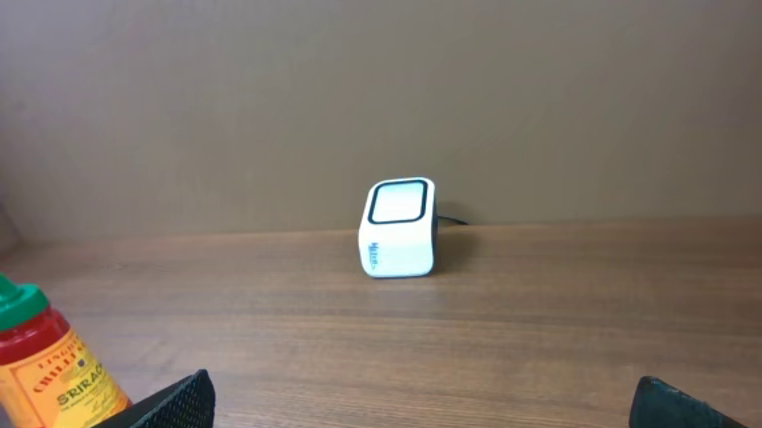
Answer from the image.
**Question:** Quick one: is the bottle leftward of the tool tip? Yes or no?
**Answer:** yes

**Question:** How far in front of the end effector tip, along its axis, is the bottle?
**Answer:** 13.1 cm

